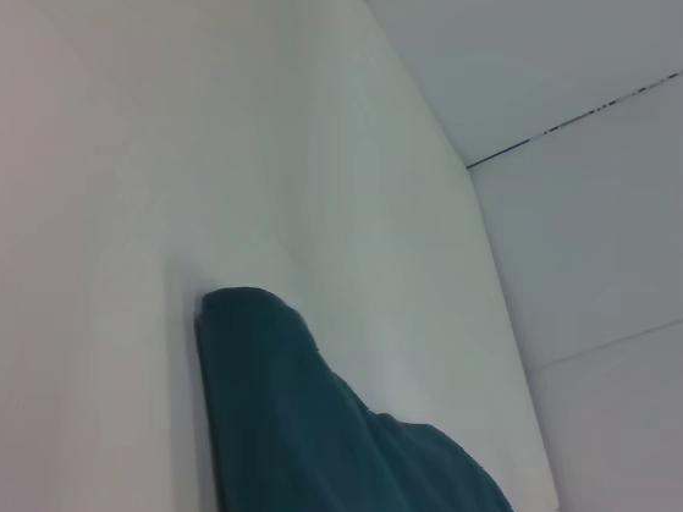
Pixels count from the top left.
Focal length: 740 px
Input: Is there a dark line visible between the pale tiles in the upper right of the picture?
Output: Yes, a dark line is visible between the pale tiles in the upper right.
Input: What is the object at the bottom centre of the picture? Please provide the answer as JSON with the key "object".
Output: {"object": "dark teal cloth"}
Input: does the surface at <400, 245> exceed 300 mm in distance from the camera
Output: Yes.
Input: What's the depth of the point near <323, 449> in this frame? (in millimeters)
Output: 312
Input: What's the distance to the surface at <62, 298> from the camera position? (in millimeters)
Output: 267
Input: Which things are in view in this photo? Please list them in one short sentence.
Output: The photo shows a dark teal cloth, a white table-like surface and pale grey tiles.
